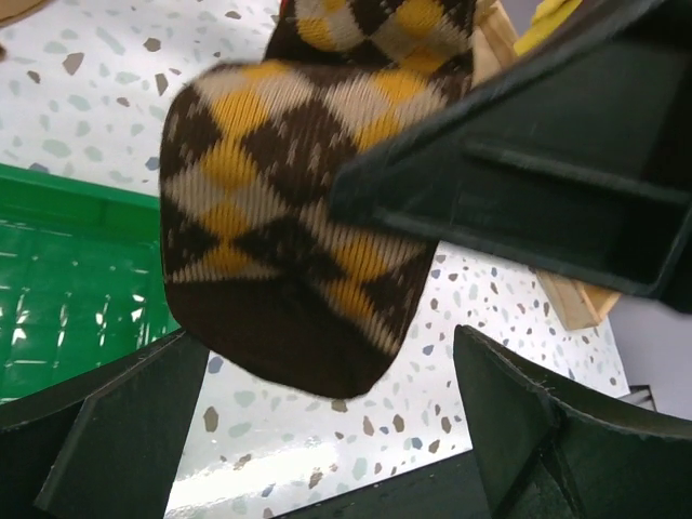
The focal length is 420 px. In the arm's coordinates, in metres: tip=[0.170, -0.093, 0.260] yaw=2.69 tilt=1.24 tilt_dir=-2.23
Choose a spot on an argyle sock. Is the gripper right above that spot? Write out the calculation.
Argyle sock: pixel (281, 216)
Spot straight below the gripper: (329, 332)
Error right in the image ≈ -0.035 m
Error up in the image ≈ 0.021 m
Image right, in the arm's axes = (cos(yaw), sin(yaw)) = (cos(2.69), sin(2.69)) = (-0.900, 0.436)
Image up, in the arm's axes = (-sin(yaw), cos(yaw)) = (-0.436, -0.900)
Move = error right × image right + error up × image up = -0.035 × (-0.900, 0.436) + 0.021 × (-0.436, -0.900) = (0.022, -0.034) m
Target = tip + move = (0.170, -0.093) + (0.022, -0.034) = (0.192, -0.127) m
Length of the move = √(0.022² + (-0.034)²) = 0.040 m
Lined up (within 0.02 m)? 0.040 ≥ 0.02, so no
